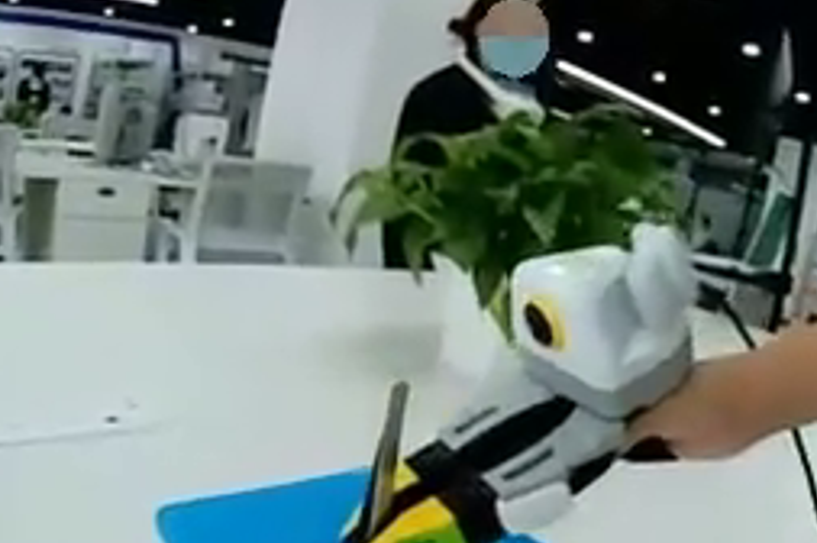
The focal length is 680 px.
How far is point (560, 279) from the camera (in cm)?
29.5
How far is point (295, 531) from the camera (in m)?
0.36
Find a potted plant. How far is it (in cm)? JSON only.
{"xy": [508, 192], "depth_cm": 68.6}
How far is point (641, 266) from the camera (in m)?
0.29
